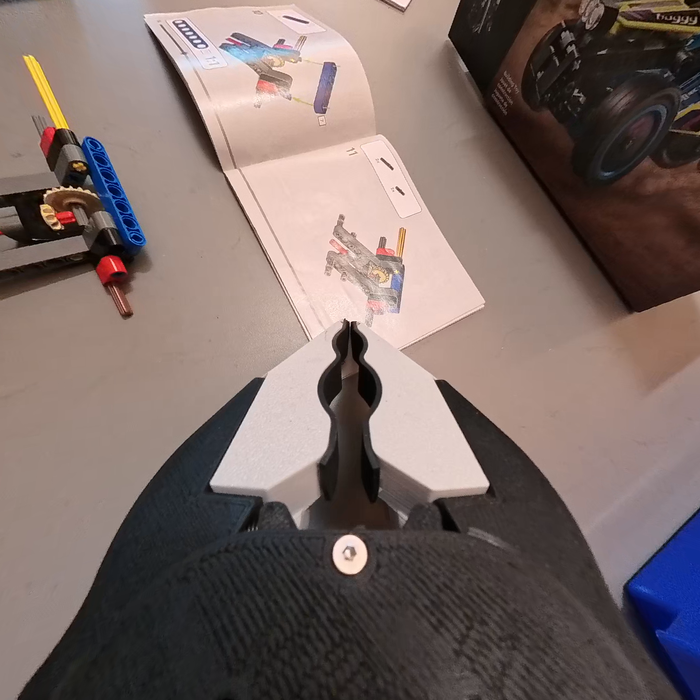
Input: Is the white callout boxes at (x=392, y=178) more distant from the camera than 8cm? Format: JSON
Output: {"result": true}
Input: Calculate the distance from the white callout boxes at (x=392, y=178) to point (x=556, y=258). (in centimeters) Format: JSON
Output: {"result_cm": 12.2}
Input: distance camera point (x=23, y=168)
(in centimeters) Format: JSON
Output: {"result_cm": 14.7}
